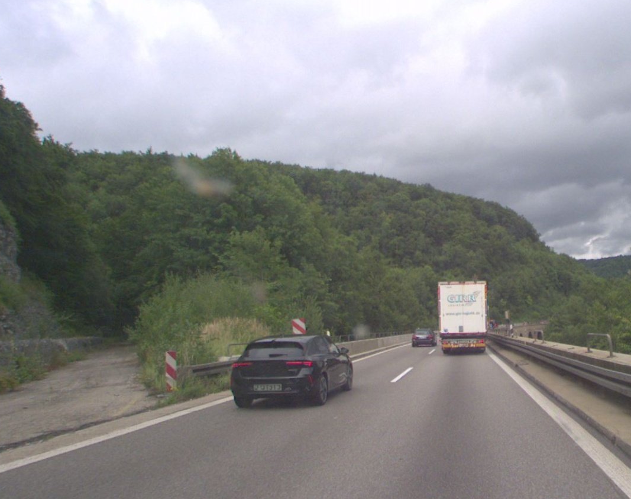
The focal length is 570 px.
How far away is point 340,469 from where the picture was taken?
21.0ft

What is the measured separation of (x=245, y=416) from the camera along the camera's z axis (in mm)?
10259

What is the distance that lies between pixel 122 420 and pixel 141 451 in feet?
13.4

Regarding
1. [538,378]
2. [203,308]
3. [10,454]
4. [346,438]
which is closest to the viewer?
[346,438]

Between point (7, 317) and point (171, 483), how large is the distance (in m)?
49.6

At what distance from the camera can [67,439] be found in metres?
10.2

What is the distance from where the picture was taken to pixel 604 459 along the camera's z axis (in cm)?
571

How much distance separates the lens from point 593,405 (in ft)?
28.7

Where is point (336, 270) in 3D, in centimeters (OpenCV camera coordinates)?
(272, 217, 6119)

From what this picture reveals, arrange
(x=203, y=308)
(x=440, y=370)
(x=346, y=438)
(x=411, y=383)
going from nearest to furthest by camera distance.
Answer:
(x=346, y=438) → (x=411, y=383) → (x=440, y=370) → (x=203, y=308)

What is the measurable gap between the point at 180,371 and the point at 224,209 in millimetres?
40986

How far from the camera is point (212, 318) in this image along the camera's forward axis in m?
30.1

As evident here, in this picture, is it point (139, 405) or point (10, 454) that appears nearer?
point (10, 454)

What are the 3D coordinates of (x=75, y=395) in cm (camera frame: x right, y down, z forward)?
(-683, 442, 1901)

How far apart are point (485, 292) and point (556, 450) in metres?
22.7

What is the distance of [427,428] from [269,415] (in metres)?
3.47

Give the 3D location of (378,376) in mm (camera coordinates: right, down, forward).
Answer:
(2223, 4231, 19235)

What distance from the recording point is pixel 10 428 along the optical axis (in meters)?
12.0

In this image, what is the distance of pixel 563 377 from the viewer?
13.3 m

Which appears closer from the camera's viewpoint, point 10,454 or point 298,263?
point 10,454

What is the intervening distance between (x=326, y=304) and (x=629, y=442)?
47284 mm

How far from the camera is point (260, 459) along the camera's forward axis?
23.8 feet

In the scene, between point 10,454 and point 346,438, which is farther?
point 10,454
